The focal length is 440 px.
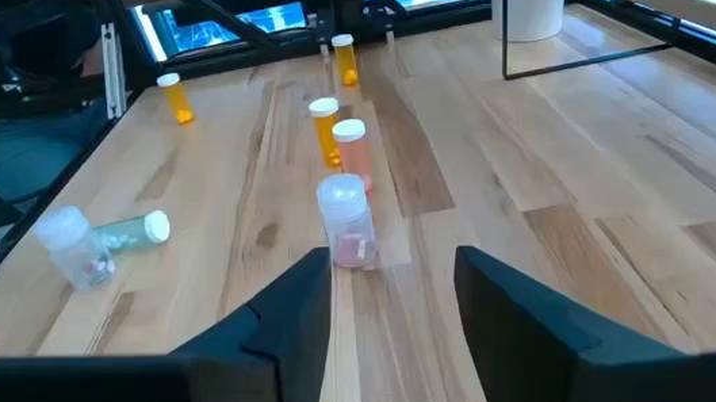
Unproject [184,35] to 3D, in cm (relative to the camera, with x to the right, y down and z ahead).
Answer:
(-32.2, -30.7, 80.0)

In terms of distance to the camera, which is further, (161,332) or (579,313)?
(161,332)

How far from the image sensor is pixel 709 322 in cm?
23.3

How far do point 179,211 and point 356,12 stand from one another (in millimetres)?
439

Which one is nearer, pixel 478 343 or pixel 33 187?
pixel 478 343

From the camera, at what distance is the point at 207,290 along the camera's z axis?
0.32 m

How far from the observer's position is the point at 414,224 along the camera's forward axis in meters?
0.34

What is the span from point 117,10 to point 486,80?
55.1 centimetres

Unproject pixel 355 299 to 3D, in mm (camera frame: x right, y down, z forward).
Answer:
(-2, 65, 289)

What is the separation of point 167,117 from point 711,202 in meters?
0.61

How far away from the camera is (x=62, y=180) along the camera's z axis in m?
0.50

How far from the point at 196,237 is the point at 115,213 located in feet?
0.37

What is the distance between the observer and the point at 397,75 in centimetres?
57.5

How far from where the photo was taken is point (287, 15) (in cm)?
100.7

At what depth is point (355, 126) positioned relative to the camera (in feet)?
1.14

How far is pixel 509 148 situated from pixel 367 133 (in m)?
0.15

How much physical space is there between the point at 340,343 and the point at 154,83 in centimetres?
62.5

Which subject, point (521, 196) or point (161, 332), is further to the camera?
point (521, 196)

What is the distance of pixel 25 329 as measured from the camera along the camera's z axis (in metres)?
0.32

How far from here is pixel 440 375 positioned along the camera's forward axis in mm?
237

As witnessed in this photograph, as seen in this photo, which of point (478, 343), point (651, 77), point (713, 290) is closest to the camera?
point (478, 343)

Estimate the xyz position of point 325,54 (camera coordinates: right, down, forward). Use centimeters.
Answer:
(-5.1, -23.1, 68.2)

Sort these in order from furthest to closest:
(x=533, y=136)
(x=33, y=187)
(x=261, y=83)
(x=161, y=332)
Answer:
(x=261, y=83), (x=33, y=187), (x=533, y=136), (x=161, y=332)
